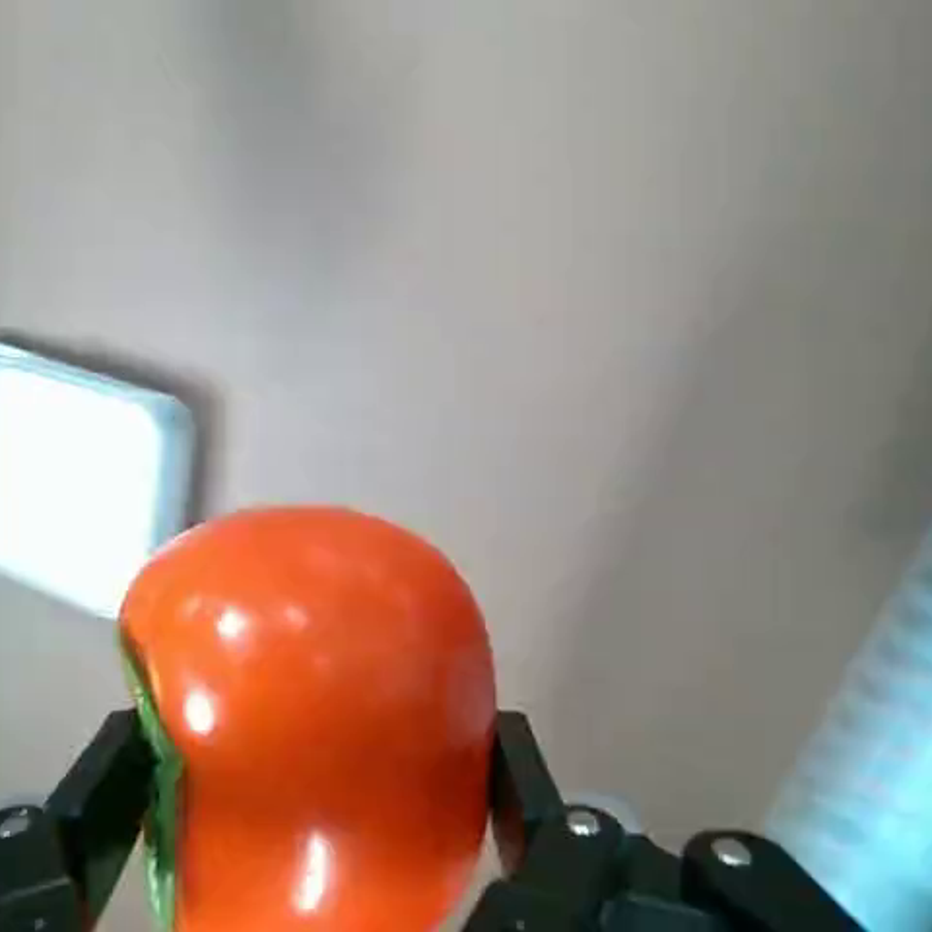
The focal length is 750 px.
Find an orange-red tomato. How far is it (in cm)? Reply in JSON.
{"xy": [311, 645], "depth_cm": 11.6}
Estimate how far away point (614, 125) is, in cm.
32.7
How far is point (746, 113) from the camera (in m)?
0.30
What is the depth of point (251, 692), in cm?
11.4
